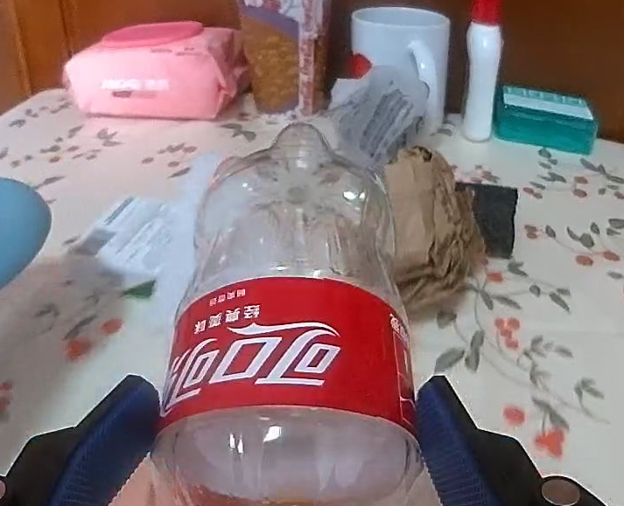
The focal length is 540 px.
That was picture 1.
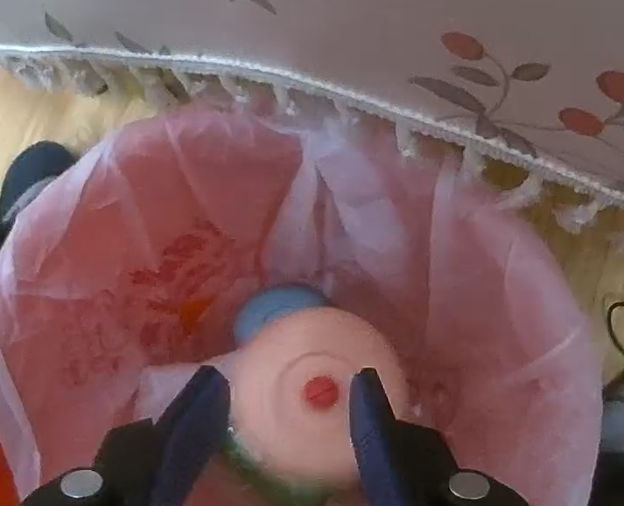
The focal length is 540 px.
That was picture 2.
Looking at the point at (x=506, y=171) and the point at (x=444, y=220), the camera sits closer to the point at (x=506, y=171).
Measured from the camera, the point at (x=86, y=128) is 556 millimetres away.
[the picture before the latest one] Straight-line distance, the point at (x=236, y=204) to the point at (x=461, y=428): 78 millimetres.
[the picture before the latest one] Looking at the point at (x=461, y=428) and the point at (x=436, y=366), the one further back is the point at (x=436, y=366).
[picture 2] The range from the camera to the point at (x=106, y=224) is 258 millimetres.
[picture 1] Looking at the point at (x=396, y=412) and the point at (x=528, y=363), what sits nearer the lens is the point at (x=396, y=412).
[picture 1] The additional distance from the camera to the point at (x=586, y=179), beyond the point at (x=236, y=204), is 241 millimetres.
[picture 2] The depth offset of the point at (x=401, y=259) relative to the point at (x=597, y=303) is -162 millimetres.
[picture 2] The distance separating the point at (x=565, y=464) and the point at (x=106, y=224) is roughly 240 millimetres.
